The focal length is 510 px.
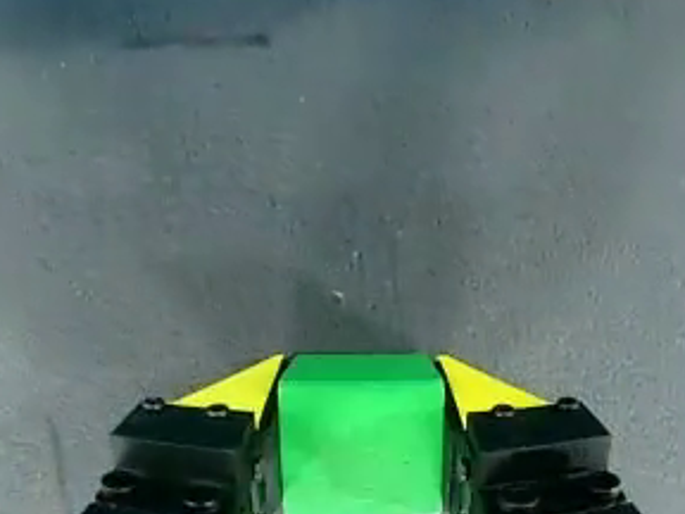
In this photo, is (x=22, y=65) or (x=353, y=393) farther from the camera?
(x=22, y=65)

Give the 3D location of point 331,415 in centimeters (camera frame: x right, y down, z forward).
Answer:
(-0.2, 2.8, 8.4)

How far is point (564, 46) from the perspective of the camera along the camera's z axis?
0.108 metres

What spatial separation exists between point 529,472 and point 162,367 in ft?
0.265

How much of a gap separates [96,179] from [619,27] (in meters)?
0.138

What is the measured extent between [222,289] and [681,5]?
14.6 cm

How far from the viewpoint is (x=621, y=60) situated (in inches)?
4.23

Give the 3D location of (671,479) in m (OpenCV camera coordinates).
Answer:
(0.089, 0.067, 0.110)

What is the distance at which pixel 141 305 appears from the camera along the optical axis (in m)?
0.110

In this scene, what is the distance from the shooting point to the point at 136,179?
0.359 ft

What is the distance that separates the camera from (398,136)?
0.109 meters

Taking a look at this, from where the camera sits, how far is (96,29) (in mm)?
109

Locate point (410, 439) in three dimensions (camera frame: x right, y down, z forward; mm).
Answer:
(11, 33, 85)

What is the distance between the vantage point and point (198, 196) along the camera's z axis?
10.9 cm

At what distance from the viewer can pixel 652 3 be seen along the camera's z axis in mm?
107

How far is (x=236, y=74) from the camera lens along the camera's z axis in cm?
10.9

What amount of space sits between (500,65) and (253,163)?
62mm

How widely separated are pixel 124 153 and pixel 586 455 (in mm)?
113

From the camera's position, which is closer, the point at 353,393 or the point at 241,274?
the point at 353,393
